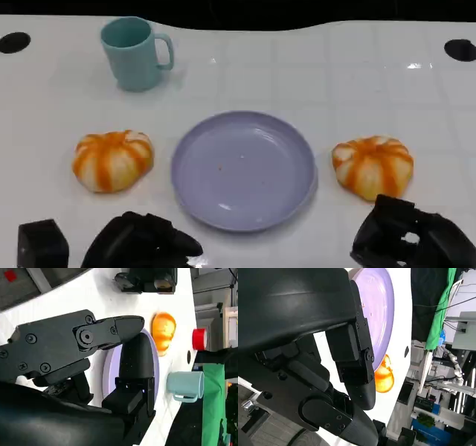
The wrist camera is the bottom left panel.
The mug at (x=187, y=385) has a width of 11 cm.
The distance from the camera to the mug at (x=187, y=385) is 52 cm.
